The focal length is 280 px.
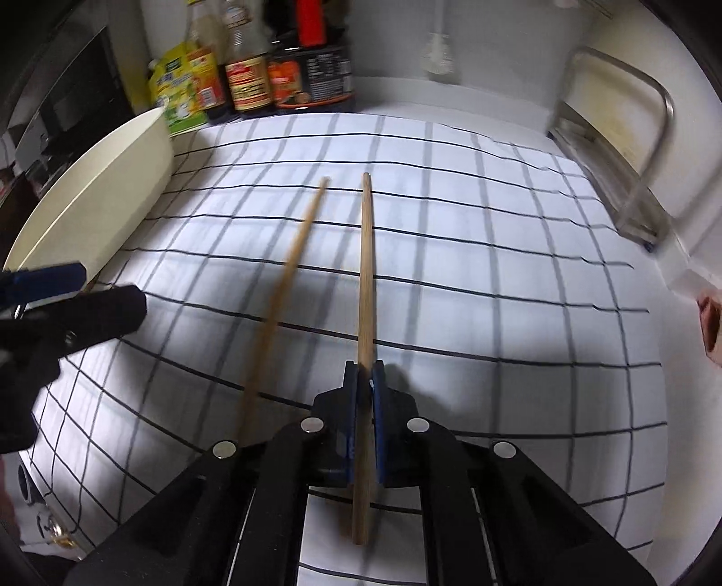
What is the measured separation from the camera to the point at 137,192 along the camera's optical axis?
166mm

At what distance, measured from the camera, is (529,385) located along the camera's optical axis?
0.385 ft

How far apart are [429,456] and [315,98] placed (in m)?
0.337

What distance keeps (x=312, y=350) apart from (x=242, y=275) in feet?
0.224

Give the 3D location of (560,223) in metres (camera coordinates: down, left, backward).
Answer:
(-0.064, -0.151, -0.166)

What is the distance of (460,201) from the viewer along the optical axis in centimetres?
18.5

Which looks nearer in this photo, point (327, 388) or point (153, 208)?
point (327, 388)

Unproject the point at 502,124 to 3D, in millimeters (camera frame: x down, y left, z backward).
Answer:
(-251, -192, -284)

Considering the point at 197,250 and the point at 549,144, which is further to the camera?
the point at 549,144

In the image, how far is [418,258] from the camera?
16.1 cm

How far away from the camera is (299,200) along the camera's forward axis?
191 mm

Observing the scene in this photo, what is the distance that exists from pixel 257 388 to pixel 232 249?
9.9cm

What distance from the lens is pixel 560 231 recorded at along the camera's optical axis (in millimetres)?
163

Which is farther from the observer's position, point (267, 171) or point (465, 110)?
point (465, 110)

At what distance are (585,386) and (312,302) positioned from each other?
15.8 centimetres

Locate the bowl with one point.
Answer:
(113, 180)

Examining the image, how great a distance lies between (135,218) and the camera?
17.6 centimetres

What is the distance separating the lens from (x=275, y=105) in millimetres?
287
